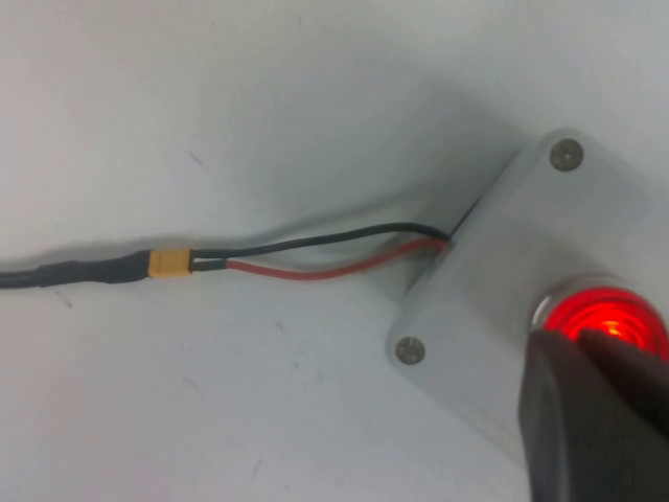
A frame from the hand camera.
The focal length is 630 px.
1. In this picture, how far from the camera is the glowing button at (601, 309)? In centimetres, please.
13.3 cm
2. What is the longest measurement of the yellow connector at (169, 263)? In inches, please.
0.6 in
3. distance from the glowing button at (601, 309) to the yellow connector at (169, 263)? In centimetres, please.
15.0 cm
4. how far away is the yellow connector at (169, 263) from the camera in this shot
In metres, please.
0.230 m
